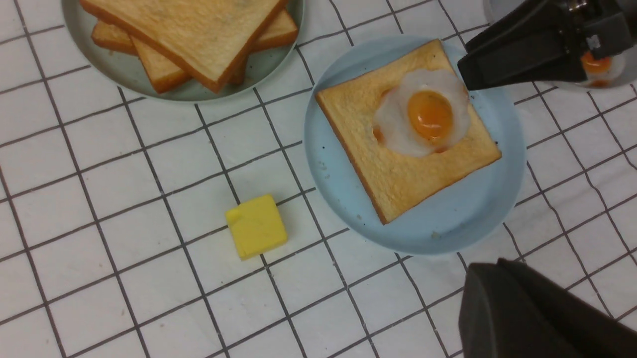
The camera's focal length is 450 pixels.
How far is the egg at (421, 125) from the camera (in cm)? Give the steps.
True size ≈ 7.1 cm
Edge pixels: (421, 69), (421, 156)
Size in pixels = 156 - 69 = 87 px
Depth = focal length * true size / size in pixels = 450 * 7.1 / 87 = 36.7 cm
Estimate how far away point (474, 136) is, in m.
0.371
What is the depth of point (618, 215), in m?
0.397
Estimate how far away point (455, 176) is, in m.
0.364
